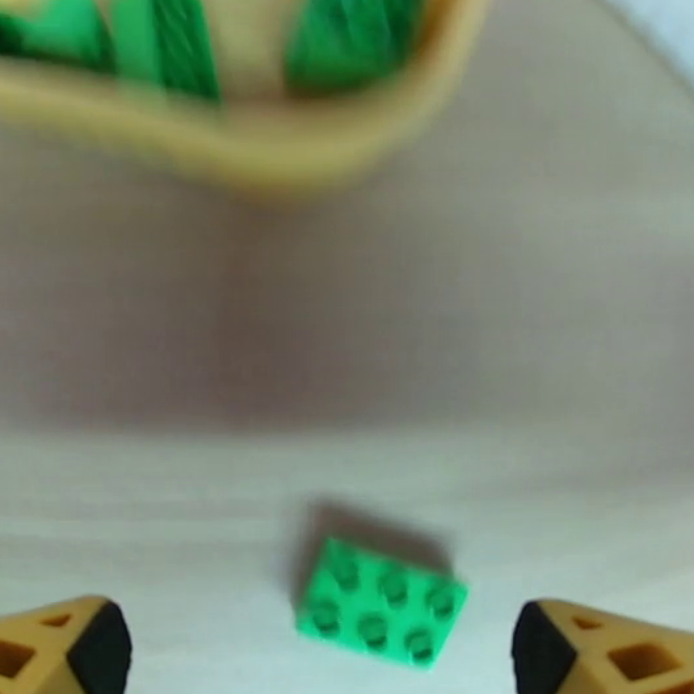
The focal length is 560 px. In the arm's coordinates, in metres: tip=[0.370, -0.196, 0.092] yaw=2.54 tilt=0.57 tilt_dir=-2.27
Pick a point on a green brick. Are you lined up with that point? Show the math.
Green brick: pixel (369, 604)
Spot straight below the gripper: (305, 533)
Gap right in the picture ≈ 0.019 m
Gap up in the picture ≈ -0.019 m
Picture right, in the arm's axes = (cos(yaw), sin(yaw)) = (cos(2.54), sin(2.54)) = (-0.824, 0.566)
Picture up, in the arm's axes = (-sin(yaw), cos(yaw)) = (-0.566, -0.824)
Move = gap right * picture right + gap up * picture up = 0.019 * (-0.824, 0.566) + (-0.019) * (-0.566, -0.824) = (-0.005, 0.026) m
New position = tip + move = (0.370, -0.196) + (-0.005, 0.026) = (0.365, -0.170) m
Distance to move = sqrt((-0.005)^2 + 0.026^2) = 0.026 m
Lined up (within 0.02 m)? 0.026 >= 0.02, so no
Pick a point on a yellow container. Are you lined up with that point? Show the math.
Yellow container: pixel (266, 141)
Spot straight below the gripper: (305, 533)
Gap right in the picture ≈ -0.012 m
Gap up in the picture ≈ 0.099 m
Picture right, in the arm's axes = (cos(yaw), sin(yaw)) = (cos(2.54), sin(2.54)) = (-0.824, 0.566)
Picture up, in the arm's axes = (-sin(yaw), cos(yaw)) = (-0.566, -0.824)
Move = gap right * picture right + gap up * picture up = -0.012 * (-0.824, 0.566) + 0.099 * (-0.566, -0.824) = (-0.046, -0.088) m
New position = tip + move = (0.370, -0.196) + (-0.046, -0.088) = (0.324, -0.284) m
Distance to move = sqrt((-0.046)^2 + (-0.088)^2) = 0.099 m
Lined up (within 0.02 m)? 0.099 >= 0.02, so no
